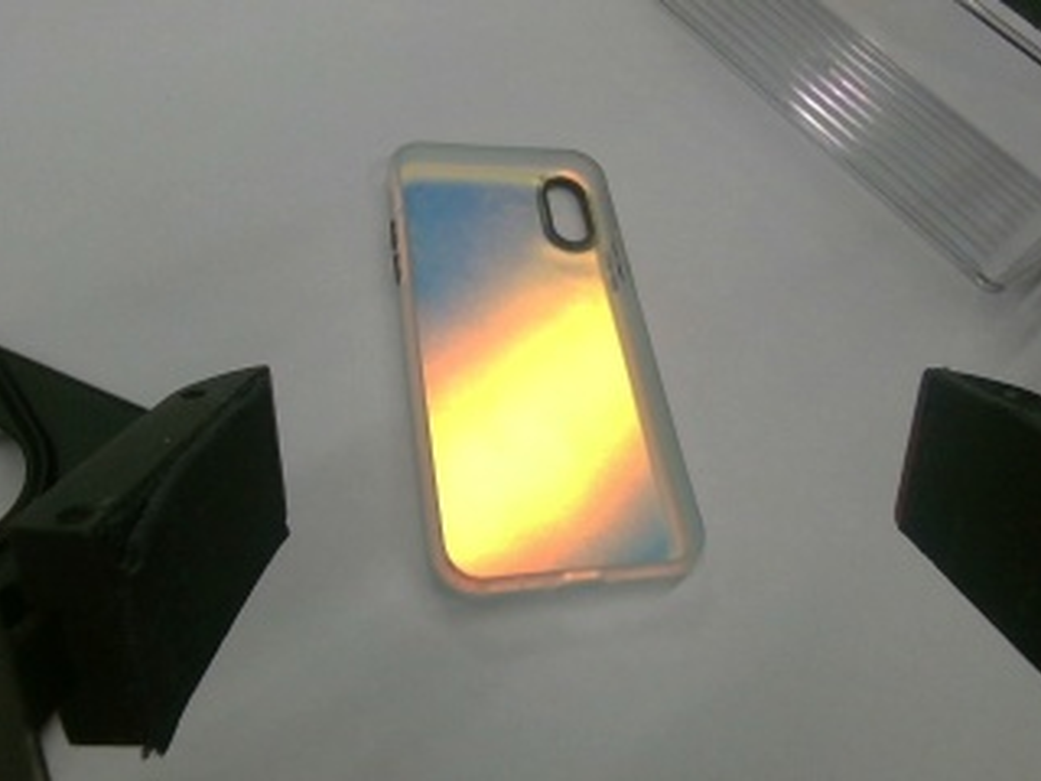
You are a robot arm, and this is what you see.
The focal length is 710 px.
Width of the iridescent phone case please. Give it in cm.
Around 7.5 cm.
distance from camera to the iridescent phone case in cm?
Around 19.2 cm.
